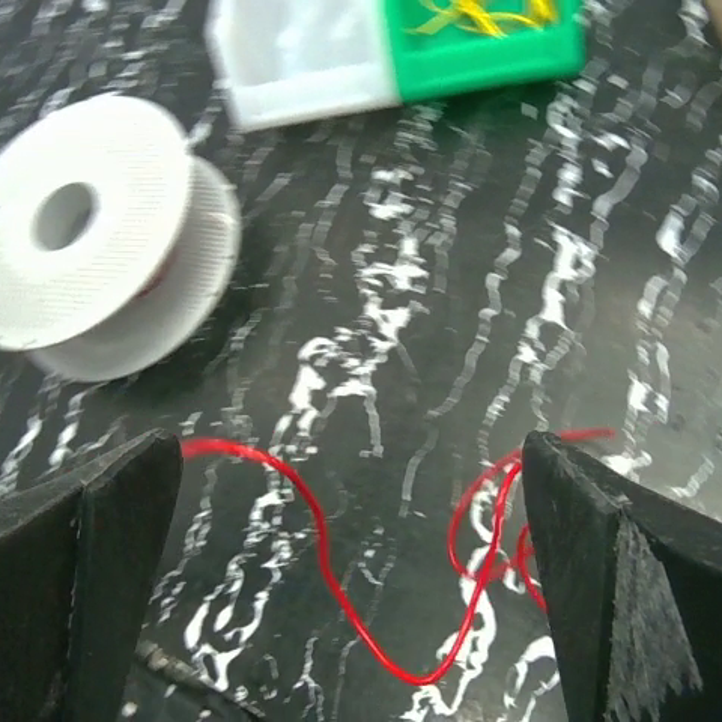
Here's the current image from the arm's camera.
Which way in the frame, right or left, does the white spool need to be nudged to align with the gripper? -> right
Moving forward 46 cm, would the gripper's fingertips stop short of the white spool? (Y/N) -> N
